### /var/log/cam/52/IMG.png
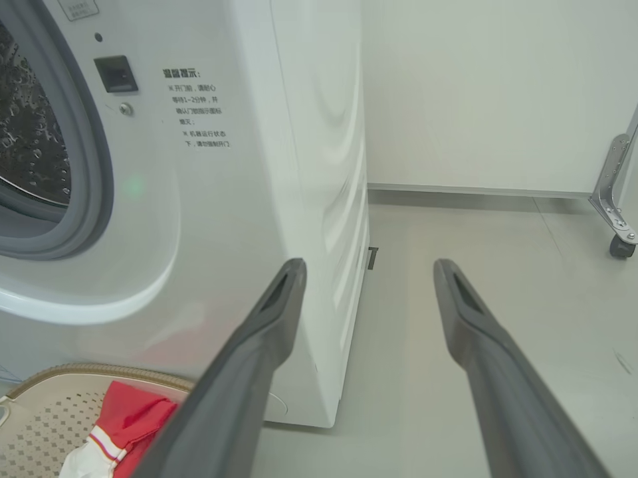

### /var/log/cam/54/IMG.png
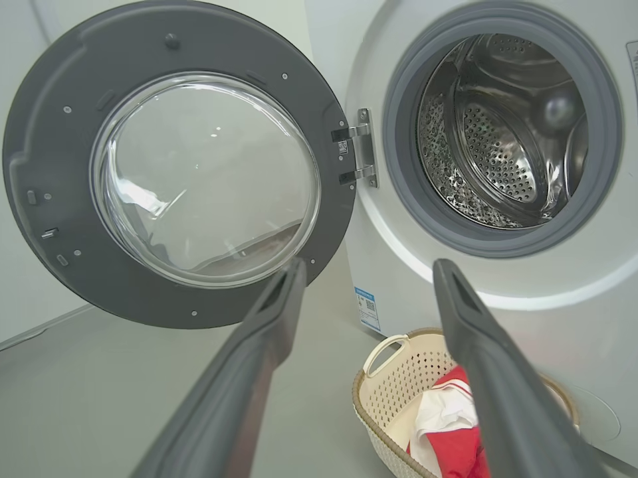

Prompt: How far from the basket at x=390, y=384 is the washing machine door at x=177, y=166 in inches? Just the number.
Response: 17.9

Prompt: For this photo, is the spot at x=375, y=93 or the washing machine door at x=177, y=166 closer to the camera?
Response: washing machine door at x=177, y=166

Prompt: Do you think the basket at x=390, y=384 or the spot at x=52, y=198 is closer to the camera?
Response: spot at x=52, y=198

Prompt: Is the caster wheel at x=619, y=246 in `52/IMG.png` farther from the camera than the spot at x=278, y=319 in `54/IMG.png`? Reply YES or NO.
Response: YES

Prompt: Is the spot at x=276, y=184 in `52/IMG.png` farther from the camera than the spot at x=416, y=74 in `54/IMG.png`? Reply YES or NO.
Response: NO

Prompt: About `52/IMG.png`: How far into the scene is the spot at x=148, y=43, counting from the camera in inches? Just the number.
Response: 7.5

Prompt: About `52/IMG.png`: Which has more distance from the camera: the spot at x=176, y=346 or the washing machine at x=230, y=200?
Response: spot at x=176, y=346

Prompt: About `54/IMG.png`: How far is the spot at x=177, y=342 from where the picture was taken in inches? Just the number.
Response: 36.8

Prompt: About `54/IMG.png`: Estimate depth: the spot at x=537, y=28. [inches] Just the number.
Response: 12.4

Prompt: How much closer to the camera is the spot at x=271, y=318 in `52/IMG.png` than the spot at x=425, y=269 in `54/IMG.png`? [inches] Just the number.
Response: 18.1

